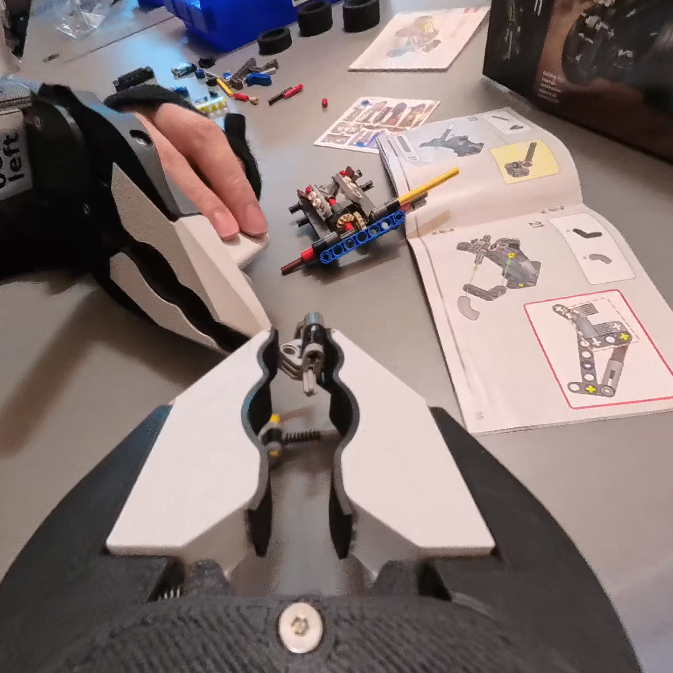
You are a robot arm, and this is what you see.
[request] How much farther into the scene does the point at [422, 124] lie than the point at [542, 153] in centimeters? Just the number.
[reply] 7.6
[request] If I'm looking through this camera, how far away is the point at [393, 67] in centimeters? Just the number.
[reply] 40.6
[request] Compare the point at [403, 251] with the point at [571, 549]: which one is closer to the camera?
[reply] point at [571, 549]
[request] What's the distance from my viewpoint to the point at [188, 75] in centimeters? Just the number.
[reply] 50.7
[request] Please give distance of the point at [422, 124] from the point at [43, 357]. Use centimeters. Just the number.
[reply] 34.1
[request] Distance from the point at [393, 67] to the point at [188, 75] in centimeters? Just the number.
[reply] 28.1
